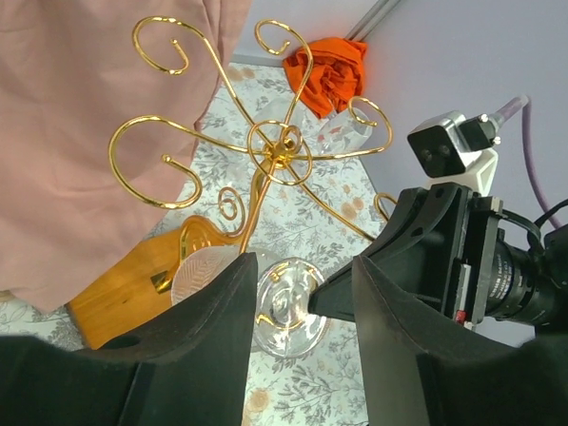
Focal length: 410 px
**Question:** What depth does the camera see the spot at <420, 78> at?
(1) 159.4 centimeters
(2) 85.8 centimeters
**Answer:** 2

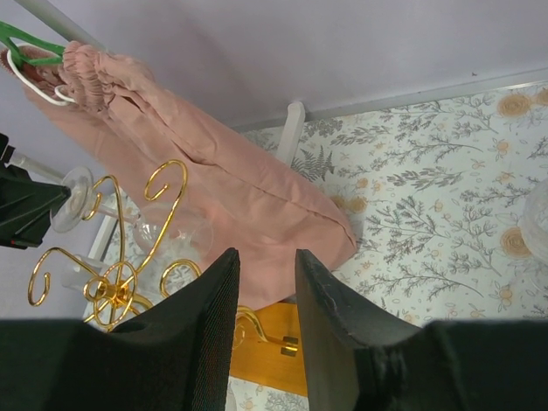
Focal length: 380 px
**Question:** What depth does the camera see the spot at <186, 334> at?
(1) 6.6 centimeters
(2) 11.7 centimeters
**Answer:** 1

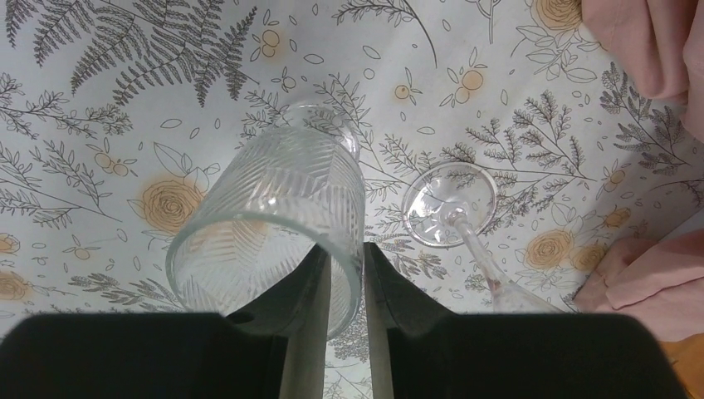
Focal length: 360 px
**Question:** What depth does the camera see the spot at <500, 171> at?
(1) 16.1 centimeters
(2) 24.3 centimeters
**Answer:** 2

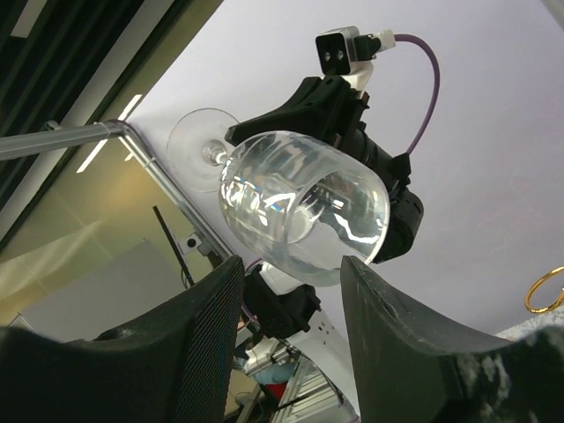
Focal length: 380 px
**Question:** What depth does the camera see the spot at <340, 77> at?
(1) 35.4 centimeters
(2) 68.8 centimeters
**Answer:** 1

